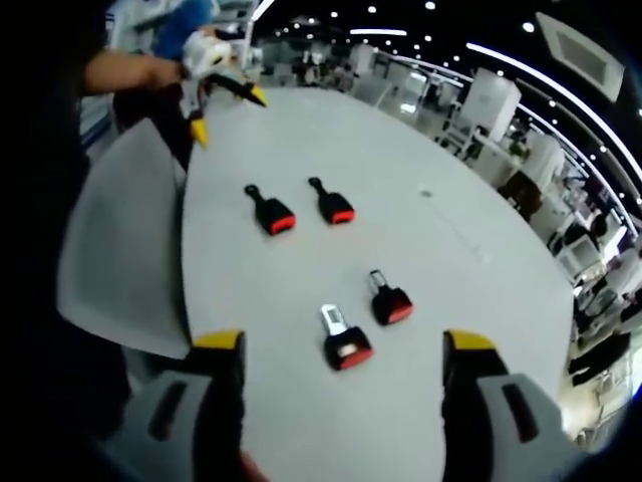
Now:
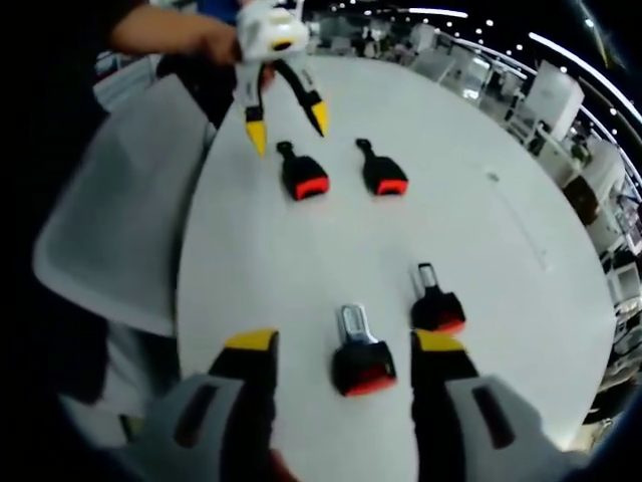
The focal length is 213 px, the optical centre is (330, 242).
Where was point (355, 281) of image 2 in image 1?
[326, 290]
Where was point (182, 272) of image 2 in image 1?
[187, 302]
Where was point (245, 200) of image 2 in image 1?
[228, 238]
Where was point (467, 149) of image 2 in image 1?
[404, 171]
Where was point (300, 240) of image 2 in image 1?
[280, 266]
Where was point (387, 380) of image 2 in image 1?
[367, 353]
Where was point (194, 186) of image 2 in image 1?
[175, 227]
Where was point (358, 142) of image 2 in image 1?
[310, 180]
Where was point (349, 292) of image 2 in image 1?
[324, 298]
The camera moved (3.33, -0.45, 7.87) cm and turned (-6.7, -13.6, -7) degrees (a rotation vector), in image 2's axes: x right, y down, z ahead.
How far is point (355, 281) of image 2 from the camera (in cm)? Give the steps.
In image 1: (326, 290)
Lens distortion: small
Without the rotation = (326, 290) rotated by (6.7, 13.6, 7) degrees = (372, 267)
Shift in x = 372 - 355 = 17 px
Pixels from centre = 372 - 330 = 42 px
Depth = (focal length * move right - pixels from centre * move ahead) / shift = (213 * 3.33 - 42 * 7.87) / 17 = (709.29 - 330.54) / 17 = 378.75 / 17 = 22.3 cm
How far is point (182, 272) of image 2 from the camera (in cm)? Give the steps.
In image 1: (187, 302)
Lens distortion: too large to triangulate
Depth ≈ 20.6 cm
